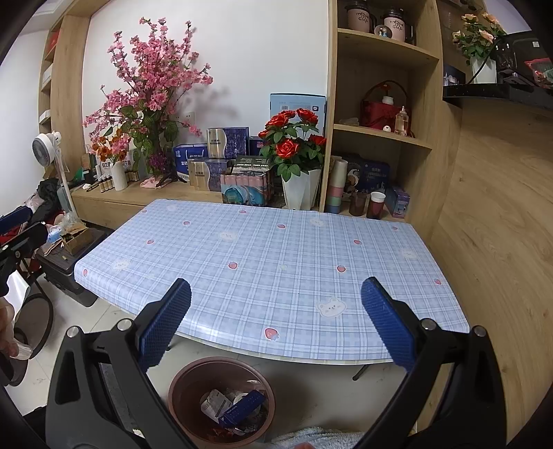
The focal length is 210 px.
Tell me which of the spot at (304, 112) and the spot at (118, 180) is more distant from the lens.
spot at (118, 180)
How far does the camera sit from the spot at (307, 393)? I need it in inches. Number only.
24.4
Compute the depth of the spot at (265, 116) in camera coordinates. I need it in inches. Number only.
41.5
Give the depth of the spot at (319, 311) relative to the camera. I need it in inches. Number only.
17.4
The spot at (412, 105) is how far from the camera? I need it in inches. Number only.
29.5
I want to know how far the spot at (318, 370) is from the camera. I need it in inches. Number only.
28.0
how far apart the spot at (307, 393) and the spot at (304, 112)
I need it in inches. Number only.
42.4
